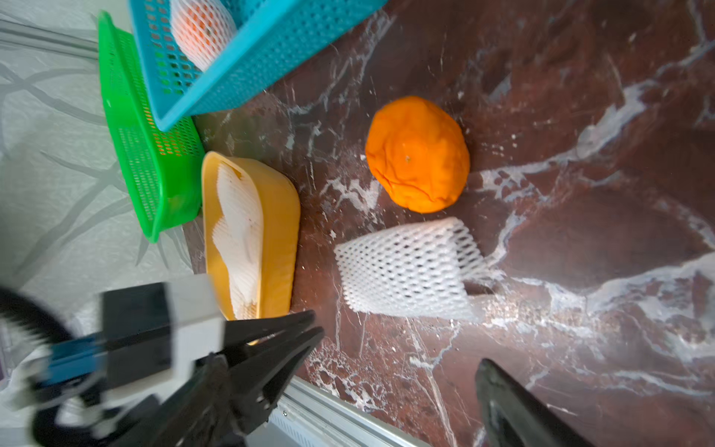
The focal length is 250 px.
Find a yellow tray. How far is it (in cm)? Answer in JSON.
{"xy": [276, 190], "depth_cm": 29.4}
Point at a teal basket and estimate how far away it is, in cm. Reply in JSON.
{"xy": [197, 97], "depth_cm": 23.3}
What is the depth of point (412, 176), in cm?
17.4
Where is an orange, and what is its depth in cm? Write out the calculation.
Pixel: (415, 148)
Edges: (383, 107), (455, 201)
Size in pixels = √((455 − 383)² + (201 − 107)²) = 118 px
True size ≈ 7.6 cm
Depth = focal length × true size ÷ size in pixels = 250 × 7.6 ÷ 118 = 16.1 cm
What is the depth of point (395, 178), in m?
0.182
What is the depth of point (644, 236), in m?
0.138
